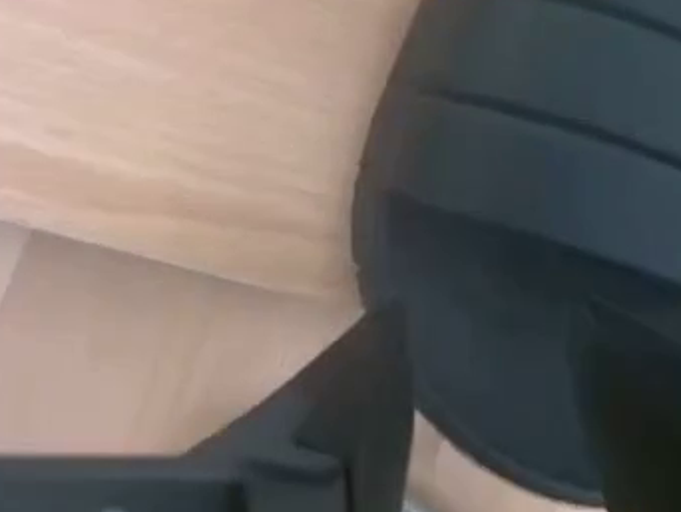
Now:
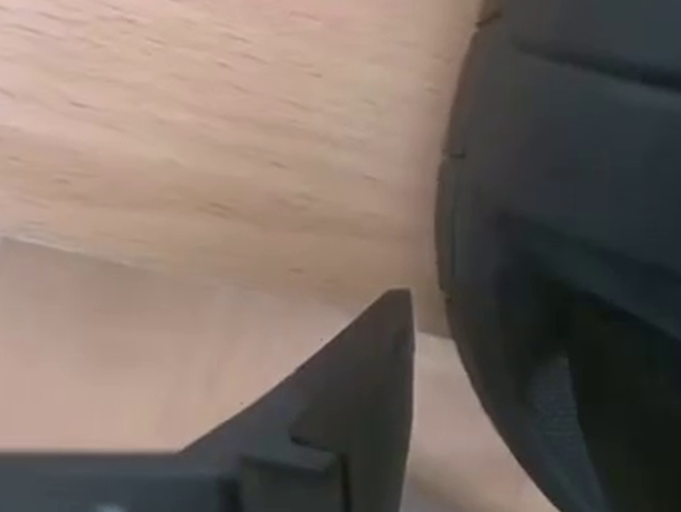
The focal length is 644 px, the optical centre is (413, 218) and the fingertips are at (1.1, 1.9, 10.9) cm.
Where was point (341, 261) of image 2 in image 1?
[284, 253]
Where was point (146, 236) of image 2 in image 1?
[139, 232]
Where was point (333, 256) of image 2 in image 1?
[278, 248]
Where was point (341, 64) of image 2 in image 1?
[285, 113]
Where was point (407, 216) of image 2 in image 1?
[331, 220]
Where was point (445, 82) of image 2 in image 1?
[360, 128]
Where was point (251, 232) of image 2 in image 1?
[216, 230]
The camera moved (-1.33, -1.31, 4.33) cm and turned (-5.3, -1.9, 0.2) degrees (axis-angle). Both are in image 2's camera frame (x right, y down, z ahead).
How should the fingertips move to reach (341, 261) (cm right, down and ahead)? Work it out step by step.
Match in image 1: (284, 253)
Lens distortion: small
Without the rotation = (284, 253) rotated by (5.3, 1.9, -0.2) degrees = (306, 194)
Disparity in y = 194 − 261 = -67 px
Pixels from centre = 194 − 218 = -24 px
Depth = (focal length × move down − pixels from centre × move ahead) ÷ disparity = (644 × (-1.31) − (-24) × 4.33) ÷ (-67) = (-843.64 − (-103.92)) ÷ (-67) = -739.72 ÷ (-67) = 11.0 cm
Right of the camera = (x − centre x) × depth ÷ focal length = (341 − 413) × 11.0 ÷ 644 = -1.2 cm
Down from the camera = (y − centre y) × depth ÷ focal length = (261 − 218) × 11.0 ÷ 644 = 0.7 cm
Offset = (right, down, depth) − fingertips = (-1.2, 0.7, 11.0) − (1.1, 1.9, 10.9) = (-2.3, -1.2, 0.1) cm
Between the fingers? maybe
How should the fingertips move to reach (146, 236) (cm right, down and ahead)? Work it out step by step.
Match in image 1: (139, 232)
Lens distortion: small
Without the rotation = (139, 232) rotated by (5.3, 1.9, -0.2) degrees = (163, 173)
Disparity in y = 173 − 236 = -63 px
Pixels from centre = 173 − 218 = -45 px
Depth = (focal length × move down − pixels from centre × move ahead) ÷ disparity = (644 × (-1.31) − (-45) × 4.33) ÷ (-63) = (-843.64 − (-194.85)) ÷ (-63) = -648.79 ÷ (-63) = 10.3 cm
Right of the camera = (x − centre x) × depth ÷ focal length = (146 − 413) × 10.3 ÷ 644 = -4.3 cm
Down from the camera = (y − centre y) × depth ÷ focal length = (236 − 218) × 10.3 ÷ 644 = 0.3 cm
Offset = (right, down, depth) − fingertips = (-4.3, 0.3, 10.3) − (1.1, 1.9, 10.9) = (-5.4, -1.6, -0.6) cm
Between the fingers? no
